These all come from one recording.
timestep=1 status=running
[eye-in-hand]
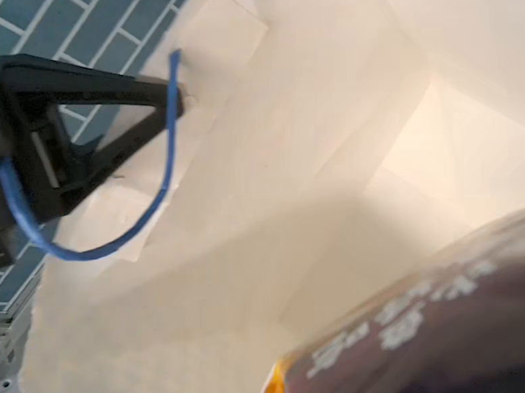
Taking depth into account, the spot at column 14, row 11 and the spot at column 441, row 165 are 47 centimetres apart.
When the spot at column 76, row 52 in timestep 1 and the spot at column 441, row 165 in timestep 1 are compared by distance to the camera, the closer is the spot at column 441, row 165 in timestep 1.
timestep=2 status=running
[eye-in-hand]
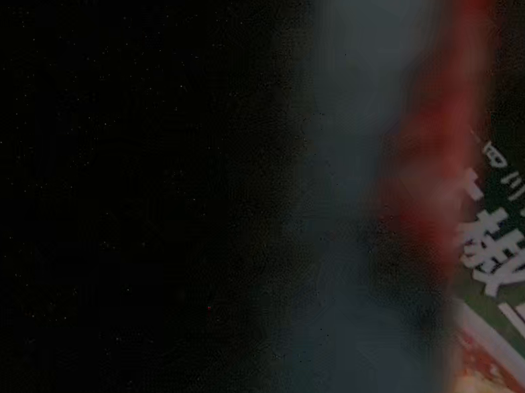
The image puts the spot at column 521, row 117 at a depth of 11 centimetres.
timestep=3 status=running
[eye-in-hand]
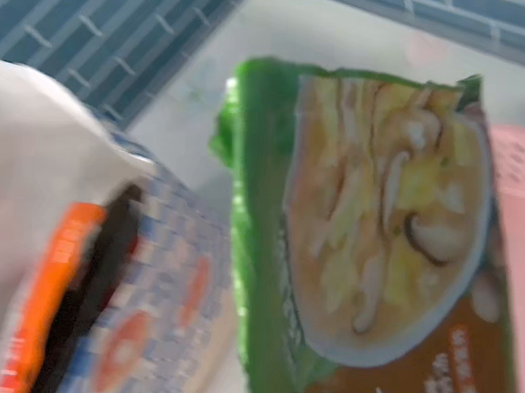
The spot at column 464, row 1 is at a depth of 52 centimetres.
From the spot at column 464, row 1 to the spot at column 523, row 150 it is 23 centimetres.
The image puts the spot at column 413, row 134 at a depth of 13 centimetres.
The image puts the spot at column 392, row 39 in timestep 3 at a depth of 58 centimetres.
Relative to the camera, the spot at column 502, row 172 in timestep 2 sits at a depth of 12 centimetres.
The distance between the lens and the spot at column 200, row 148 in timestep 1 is 25 centimetres.
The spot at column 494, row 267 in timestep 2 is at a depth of 14 centimetres.
